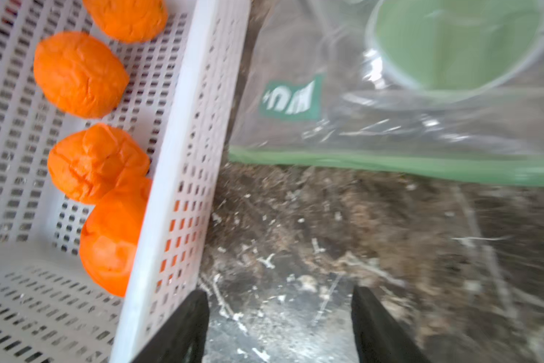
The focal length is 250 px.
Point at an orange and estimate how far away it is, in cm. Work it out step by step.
Location: (81, 76)
Edge pixels: (60, 109), (95, 39)
Size in pixels = sqrt((95 - 60)^2 + (109 - 39)^2) = 78 px
Real size ≈ 7.0 cm
Depth = focal length * real size / size in pixels = 250 * 7.0 / 78 = 22.4 cm
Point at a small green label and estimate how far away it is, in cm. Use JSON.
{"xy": [289, 102], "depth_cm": 16.6}
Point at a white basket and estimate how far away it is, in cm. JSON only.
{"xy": [25, 322], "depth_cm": 16.7}
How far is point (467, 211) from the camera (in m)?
0.170
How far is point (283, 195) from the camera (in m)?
0.207
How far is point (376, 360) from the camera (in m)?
0.075
